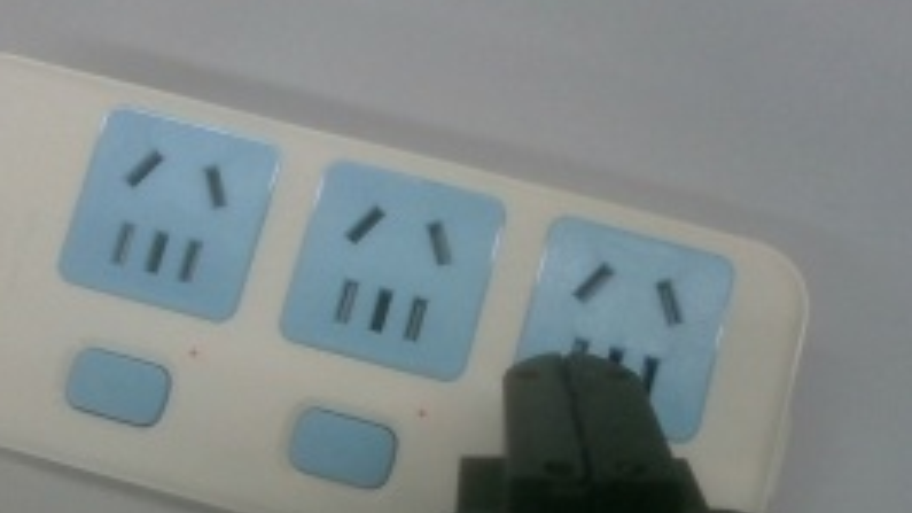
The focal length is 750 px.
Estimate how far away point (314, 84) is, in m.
0.168
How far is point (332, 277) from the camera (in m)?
0.132
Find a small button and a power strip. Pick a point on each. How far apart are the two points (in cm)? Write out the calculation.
Small button: at (115, 390), depth ≈ 13.1 cm
Power strip: at (208, 301), depth ≈ 13.2 cm
Offset in the image plane ≈ 2.2 cm
Depth offset = 13.2 - 13.1 = 0.1 cm
Total distance = √(offset in the image plane² + depth offset²) = √(2.2² + 0.1²) = 2.2 cm
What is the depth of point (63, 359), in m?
0.132
